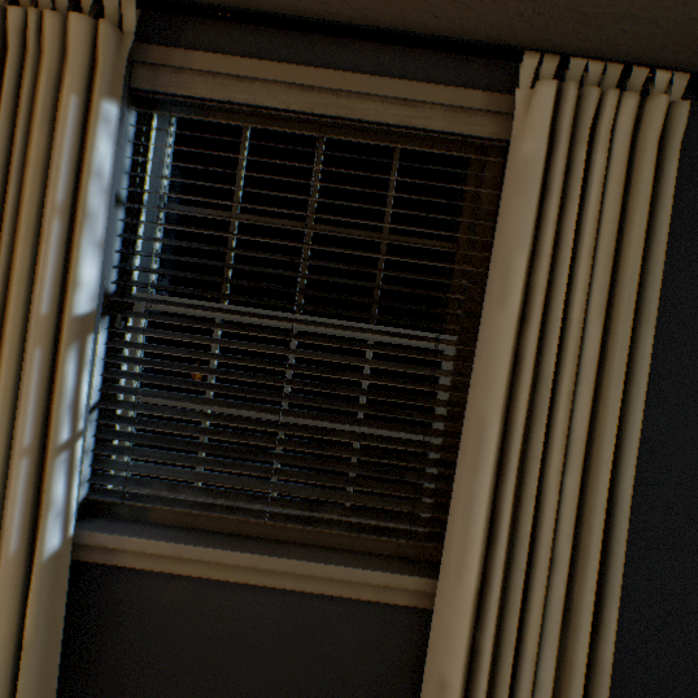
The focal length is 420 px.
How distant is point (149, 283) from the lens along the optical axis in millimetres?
1267

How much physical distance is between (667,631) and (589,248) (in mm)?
1255

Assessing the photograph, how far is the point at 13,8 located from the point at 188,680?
202cm

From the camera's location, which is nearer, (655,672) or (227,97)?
(227,97)

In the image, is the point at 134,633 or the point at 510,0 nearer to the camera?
the point at 510,0

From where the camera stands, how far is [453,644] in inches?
44.9

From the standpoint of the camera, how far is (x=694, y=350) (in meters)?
1.34

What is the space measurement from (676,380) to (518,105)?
0.97 m

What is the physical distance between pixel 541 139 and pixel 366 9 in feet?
2.07

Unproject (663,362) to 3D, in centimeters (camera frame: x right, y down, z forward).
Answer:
(98, 4, 134)

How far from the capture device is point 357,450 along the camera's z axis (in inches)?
53.4

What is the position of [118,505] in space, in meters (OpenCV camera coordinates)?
(-0.77, 0.52, 1.36)

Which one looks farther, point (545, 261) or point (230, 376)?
point (230, 376)

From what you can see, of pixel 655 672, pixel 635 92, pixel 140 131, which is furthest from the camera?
pixel 655 672

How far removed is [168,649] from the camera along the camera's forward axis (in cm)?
133

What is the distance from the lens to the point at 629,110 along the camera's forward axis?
3.64ft

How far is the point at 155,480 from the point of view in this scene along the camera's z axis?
1346mm

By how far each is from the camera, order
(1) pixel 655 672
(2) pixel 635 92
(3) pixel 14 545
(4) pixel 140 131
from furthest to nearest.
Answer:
(1) pixel 655 672, (4) pixel 140 131, (2) pixel 635 92, (3) pixel 14 545

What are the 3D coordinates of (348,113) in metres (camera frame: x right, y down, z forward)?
(-0.01, -0.72, 1.26)

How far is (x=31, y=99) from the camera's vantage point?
41.8 inches

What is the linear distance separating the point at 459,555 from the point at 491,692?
38cm

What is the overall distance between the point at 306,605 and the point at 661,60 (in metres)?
1.99

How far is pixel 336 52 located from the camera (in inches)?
49.1
